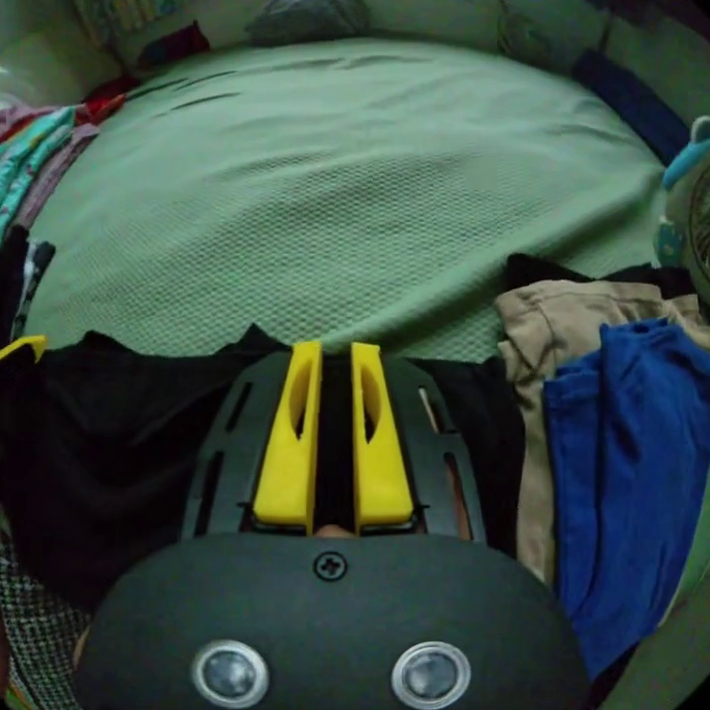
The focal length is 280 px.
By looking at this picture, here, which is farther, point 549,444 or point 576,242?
point 576,242

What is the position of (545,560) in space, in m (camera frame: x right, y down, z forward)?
(0.146, 0.154, 0.147)

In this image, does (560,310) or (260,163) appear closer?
(560,310)

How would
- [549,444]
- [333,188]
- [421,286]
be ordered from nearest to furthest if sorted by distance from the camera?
[549,444]
[421,286]
[333,188]

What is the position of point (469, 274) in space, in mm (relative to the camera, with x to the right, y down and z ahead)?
(105, -73, 238)

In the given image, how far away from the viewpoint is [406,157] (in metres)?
0.317

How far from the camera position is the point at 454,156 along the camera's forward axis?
32.1cm

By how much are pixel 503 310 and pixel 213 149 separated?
1.612 ft

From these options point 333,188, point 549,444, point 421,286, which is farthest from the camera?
point 333,188

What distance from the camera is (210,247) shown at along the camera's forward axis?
0.929 feet

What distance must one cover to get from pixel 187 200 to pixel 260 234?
0.495ft

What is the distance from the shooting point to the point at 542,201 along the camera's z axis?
0.947 ft

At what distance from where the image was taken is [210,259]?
0.279 metres

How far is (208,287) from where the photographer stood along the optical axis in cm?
26.9

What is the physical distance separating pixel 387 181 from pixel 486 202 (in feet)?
0.409

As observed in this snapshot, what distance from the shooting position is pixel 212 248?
11.13 inches

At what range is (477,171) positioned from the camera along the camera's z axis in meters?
0.311

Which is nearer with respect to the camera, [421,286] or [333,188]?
[421,286]

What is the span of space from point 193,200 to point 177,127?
343 mm

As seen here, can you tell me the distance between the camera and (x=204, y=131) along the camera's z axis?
15.20 inches

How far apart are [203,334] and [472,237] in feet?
0.985

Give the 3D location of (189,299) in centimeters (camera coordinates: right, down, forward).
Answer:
(-17.7, -6.0, 26.5)

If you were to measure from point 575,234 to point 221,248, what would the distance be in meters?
0.414
